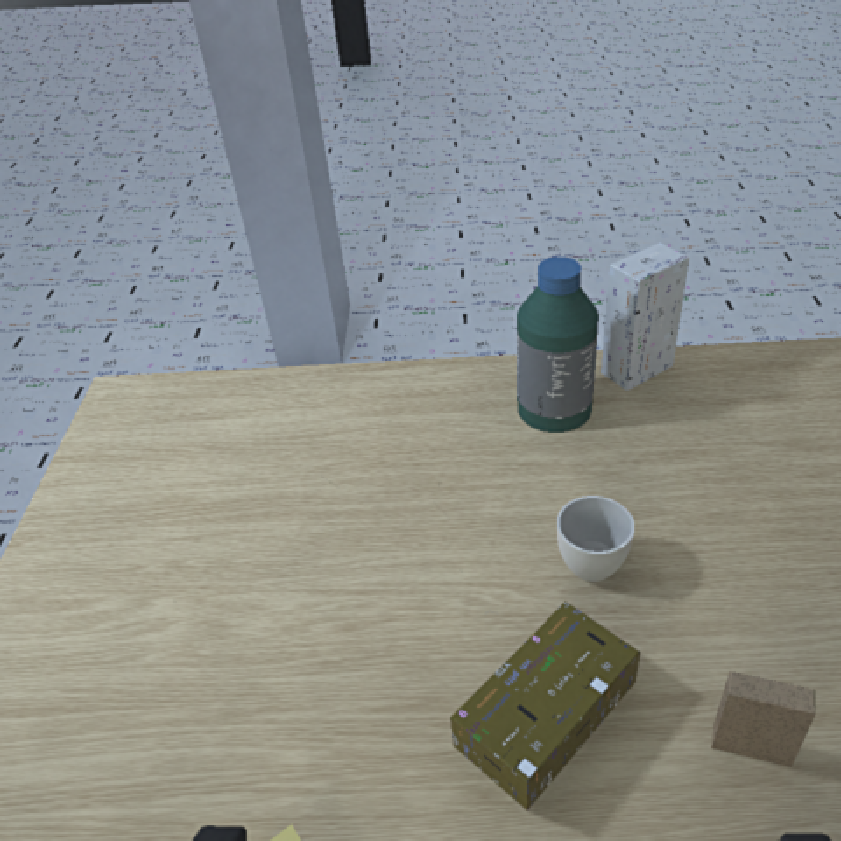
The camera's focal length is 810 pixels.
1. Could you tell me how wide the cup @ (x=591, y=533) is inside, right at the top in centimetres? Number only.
4
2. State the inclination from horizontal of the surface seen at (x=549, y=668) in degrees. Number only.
0
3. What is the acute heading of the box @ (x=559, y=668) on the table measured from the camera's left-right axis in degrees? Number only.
44
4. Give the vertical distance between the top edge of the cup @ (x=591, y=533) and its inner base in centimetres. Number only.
3
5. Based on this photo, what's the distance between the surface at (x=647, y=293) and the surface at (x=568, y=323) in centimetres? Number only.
8
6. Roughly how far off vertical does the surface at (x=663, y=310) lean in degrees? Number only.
0
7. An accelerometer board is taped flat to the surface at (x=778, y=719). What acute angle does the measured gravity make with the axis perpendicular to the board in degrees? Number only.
90
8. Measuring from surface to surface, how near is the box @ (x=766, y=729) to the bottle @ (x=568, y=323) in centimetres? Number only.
25
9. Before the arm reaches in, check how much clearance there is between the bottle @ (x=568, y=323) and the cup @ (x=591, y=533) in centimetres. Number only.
10
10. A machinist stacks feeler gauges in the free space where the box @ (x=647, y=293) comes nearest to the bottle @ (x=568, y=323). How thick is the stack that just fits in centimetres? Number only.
3
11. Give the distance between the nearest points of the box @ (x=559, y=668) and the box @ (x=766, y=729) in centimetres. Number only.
5
